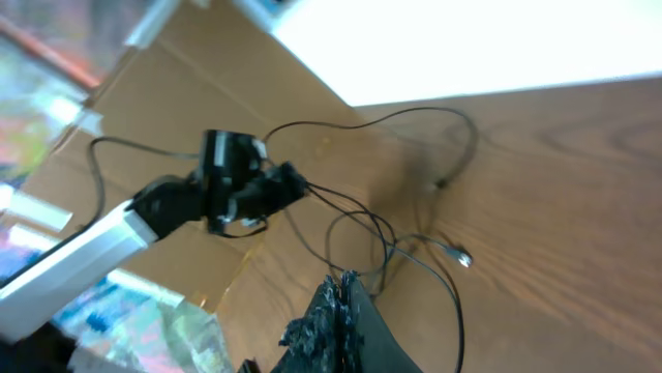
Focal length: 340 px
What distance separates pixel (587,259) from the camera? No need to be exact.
around 38 centimetres
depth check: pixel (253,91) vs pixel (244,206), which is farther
pixel (253,91)
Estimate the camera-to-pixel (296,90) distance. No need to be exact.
around 106 centimetres
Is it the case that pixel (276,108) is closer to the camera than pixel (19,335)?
nope
